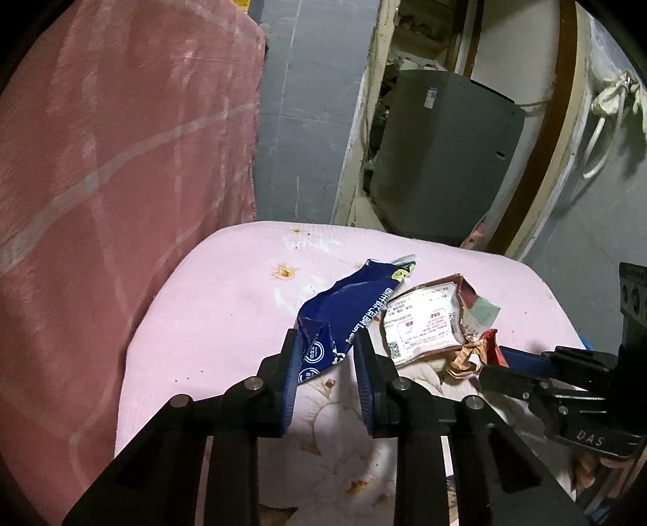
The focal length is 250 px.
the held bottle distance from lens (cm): Not in the image
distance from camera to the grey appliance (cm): 83.7
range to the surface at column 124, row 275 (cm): 11.9
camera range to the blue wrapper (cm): 14.6
